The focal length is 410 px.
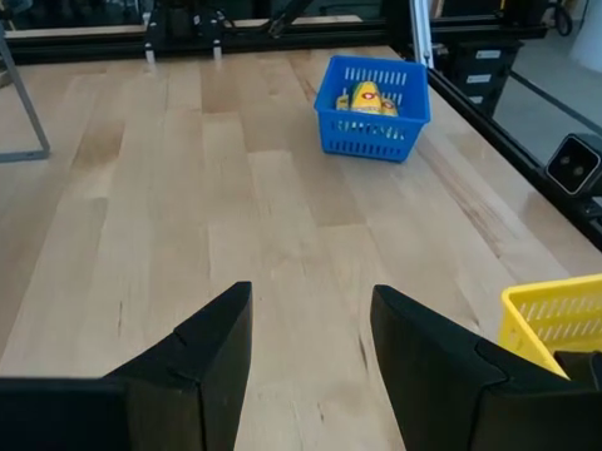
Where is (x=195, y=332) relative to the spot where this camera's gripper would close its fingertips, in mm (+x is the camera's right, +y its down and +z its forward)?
(-21, 0, -36)

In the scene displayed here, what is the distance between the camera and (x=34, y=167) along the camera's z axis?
1.359 ft

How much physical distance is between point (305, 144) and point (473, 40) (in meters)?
0.433

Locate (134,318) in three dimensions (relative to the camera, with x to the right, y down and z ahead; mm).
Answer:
(-119, 67, 282)

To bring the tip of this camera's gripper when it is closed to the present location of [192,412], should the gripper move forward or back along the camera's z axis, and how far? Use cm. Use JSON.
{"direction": "back", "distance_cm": 5.6}

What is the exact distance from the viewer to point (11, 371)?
0.813 feet

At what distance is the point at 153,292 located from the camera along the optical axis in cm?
29.9

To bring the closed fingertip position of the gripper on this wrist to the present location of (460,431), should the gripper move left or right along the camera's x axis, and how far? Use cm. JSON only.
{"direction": "right", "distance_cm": 2.4}

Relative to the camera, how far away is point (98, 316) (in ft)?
0.925

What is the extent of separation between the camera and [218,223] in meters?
0.358

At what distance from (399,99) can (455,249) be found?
0.242 m

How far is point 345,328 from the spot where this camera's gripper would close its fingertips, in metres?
0.183

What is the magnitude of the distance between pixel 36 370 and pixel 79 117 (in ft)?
1.165

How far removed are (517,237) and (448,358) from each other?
32.8cm

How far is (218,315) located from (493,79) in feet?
2.711

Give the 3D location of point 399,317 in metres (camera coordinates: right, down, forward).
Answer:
(0.021, 0.020, 0.088)

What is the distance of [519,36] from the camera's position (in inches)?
28.32

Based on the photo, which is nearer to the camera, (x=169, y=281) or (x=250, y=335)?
(x=250, y=335)

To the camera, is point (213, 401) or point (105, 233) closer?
point (213, 401)

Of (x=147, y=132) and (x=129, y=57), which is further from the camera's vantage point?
(x=129, y=57)

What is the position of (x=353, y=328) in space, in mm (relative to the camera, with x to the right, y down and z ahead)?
(35, 71, 284)

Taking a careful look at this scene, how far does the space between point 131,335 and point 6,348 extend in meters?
0.084

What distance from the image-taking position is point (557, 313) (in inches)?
10.50

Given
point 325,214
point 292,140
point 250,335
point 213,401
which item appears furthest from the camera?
point 292,140

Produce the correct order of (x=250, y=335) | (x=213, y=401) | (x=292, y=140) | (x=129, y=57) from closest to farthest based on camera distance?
(x=213, y=401) < (x=250, y=335) < (x=292, y=140) < (x=129, y=57)

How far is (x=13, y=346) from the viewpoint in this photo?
26.1cm

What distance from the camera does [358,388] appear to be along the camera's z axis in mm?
252
